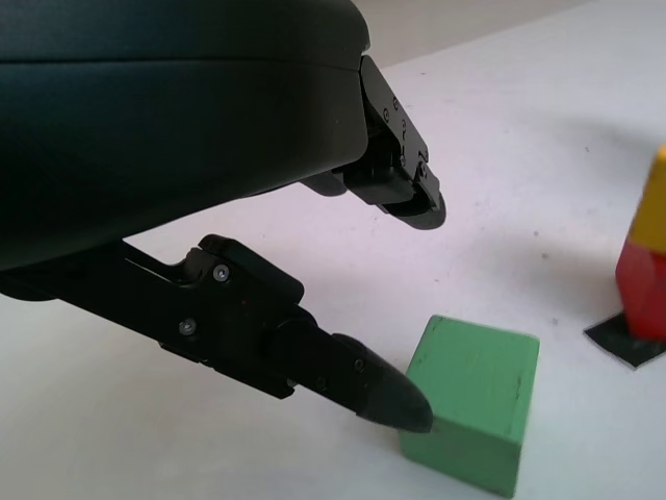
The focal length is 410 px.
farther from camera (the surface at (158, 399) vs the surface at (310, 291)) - the surface at (310, 291)
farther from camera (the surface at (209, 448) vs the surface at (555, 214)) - the surface at (555, 214)
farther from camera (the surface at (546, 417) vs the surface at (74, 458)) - the surface at (74, 458)
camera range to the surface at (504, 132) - 39.8cm
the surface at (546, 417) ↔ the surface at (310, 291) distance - 16.2cm
